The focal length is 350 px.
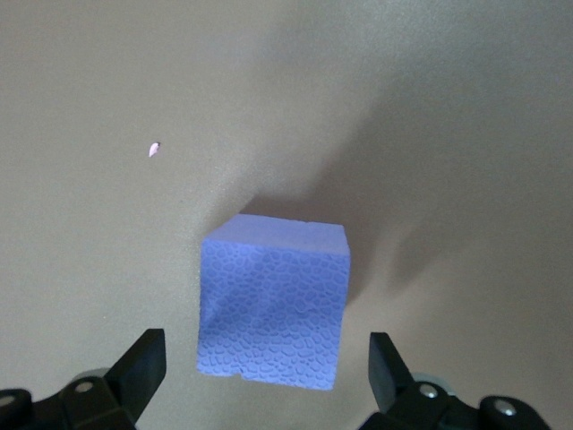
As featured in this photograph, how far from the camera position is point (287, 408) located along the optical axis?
217 millimetres

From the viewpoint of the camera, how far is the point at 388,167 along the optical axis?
0.182 m

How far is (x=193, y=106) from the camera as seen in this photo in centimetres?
18.4

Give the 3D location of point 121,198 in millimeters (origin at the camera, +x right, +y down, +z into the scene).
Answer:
(-96, -12, 198)

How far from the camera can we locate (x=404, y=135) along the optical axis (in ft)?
0.586

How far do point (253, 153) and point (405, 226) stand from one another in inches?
3.57

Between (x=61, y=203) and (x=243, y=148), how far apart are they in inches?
4.47

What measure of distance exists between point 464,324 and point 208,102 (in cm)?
18.8

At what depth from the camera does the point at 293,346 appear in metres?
0.141

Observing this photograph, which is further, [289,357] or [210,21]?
[210,21]

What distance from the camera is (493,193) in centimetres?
18.1

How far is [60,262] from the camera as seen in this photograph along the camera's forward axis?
209 mm

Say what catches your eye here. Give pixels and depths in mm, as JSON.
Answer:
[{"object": "lone purple block", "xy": [273, 309], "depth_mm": 139}]

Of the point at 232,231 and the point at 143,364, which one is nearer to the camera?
the point at 143,364

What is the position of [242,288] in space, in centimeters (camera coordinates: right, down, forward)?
(-1.9, 2.8, 13.8)

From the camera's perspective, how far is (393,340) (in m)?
0.202

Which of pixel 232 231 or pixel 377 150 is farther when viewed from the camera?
pixel 377 150

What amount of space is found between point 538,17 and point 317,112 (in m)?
0.112
